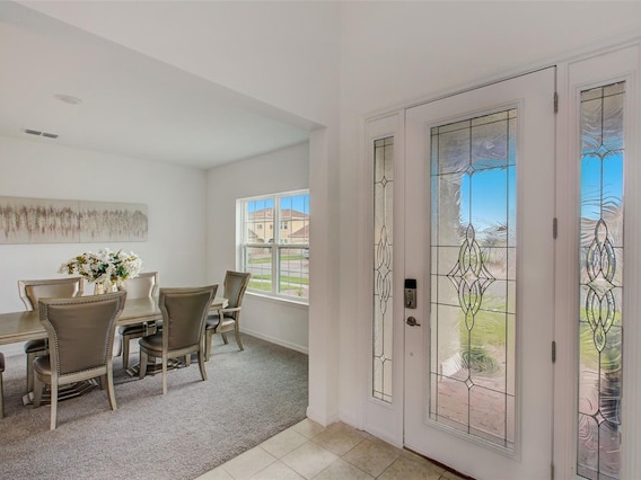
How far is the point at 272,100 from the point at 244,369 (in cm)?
289

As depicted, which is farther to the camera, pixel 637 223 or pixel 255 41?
pixel 255 41

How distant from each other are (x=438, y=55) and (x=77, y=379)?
11.9 ft

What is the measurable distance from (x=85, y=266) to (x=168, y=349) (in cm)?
123

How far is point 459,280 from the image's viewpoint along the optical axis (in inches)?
76.8

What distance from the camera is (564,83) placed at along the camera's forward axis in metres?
1.59

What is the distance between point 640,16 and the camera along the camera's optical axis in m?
1.40

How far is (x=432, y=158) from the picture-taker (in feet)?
6.80

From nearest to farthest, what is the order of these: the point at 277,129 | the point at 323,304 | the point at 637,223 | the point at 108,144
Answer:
the point at 637,223 < the point at 323,304 < the point at 277,129 < the point at 108,144

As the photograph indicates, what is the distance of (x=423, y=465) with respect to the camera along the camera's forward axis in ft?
6.65

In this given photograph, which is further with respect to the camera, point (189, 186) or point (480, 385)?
point (189, 186)

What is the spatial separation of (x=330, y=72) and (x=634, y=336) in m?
2.50

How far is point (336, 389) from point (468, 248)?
61.1 inches

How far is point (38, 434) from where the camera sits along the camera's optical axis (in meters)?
2.48

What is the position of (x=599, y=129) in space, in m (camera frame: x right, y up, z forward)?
(1.36, 0.54, 1.51)

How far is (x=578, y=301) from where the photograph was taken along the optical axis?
156cm

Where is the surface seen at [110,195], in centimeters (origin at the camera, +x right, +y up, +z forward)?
(-317, 68, 496)

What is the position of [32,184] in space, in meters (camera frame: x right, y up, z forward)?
(-3.80, 0.74, 4.37)

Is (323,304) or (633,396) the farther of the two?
(323,304)

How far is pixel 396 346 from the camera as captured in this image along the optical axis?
88.1 inches

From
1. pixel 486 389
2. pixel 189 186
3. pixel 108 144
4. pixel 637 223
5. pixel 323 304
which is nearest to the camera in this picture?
pixel 637 223

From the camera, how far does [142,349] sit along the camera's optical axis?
11.2ft

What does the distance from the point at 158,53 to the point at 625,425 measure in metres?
2.88
